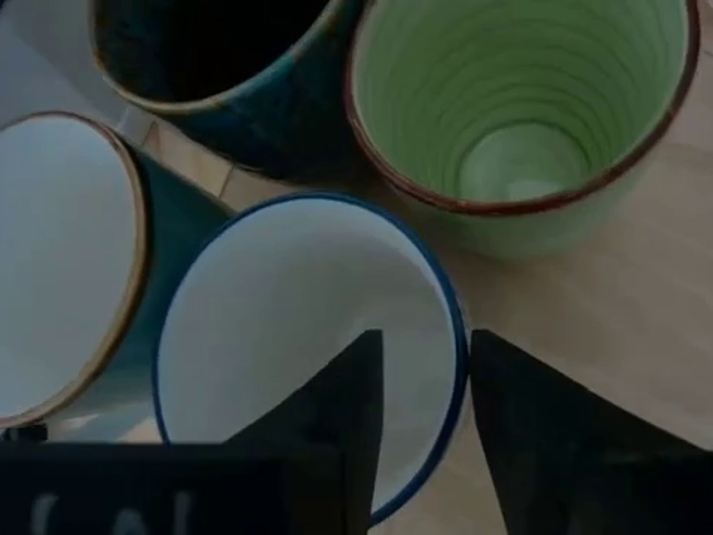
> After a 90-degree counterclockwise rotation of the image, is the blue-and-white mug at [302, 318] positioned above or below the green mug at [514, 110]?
below
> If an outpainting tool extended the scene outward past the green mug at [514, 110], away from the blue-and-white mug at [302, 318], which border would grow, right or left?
right
